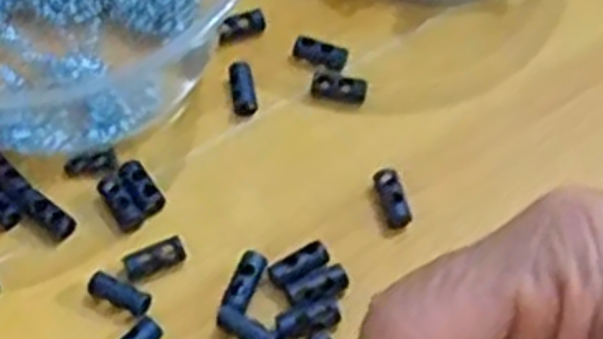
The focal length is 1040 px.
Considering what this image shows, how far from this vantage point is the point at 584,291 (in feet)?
0.705

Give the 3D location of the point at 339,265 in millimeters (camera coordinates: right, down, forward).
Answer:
(11, 28, 307)

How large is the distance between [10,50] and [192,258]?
0.103 m

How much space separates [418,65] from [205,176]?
84 millimetres

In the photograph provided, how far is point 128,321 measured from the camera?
29.8 cm

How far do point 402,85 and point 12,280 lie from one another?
5.58 inches

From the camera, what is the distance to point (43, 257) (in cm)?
31.2

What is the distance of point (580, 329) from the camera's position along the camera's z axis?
21.8 centimetres

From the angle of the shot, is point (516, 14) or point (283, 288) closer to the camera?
point (283, 288)

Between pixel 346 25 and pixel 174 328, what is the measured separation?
0.422ft

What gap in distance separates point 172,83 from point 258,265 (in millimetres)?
75

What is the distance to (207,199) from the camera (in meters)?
0.323

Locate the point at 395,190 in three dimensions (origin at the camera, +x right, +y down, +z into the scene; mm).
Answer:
(29, 7, 322)

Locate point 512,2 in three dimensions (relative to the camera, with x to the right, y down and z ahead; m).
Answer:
(0.075, -0.060, 0.374)

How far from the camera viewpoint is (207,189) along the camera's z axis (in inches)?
12.81

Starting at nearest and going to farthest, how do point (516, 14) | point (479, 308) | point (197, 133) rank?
point (479, 308)
point (197, 133)
point (516, 14)

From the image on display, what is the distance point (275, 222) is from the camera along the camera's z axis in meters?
0.319

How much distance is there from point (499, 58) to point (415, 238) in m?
0.083

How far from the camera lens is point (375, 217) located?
0.319 m

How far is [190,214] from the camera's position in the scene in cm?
32.0

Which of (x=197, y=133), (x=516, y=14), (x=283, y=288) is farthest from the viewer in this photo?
(x=516, y=14)

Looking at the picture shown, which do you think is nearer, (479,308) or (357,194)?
(479,308)
